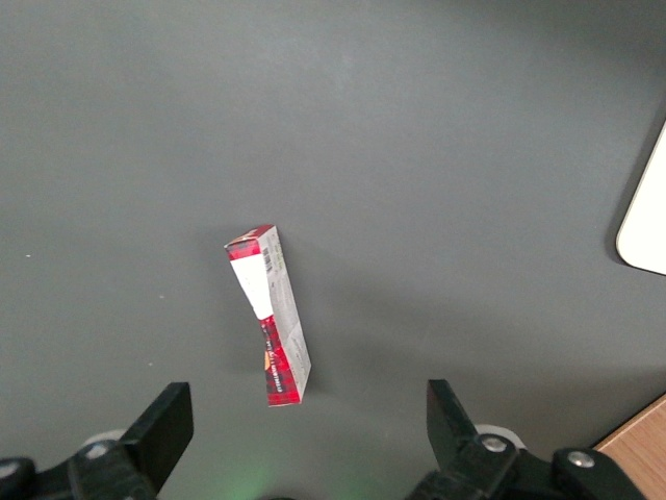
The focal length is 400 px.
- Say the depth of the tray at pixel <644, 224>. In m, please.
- about 0.50 metres
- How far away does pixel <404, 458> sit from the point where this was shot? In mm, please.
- about 611 millimetres
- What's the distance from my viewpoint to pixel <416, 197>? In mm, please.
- about 527 millimetres
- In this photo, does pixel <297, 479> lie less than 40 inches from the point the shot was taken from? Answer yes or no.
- yes
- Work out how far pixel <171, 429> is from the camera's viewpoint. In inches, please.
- about 5 inches
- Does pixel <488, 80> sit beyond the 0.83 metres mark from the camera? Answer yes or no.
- no
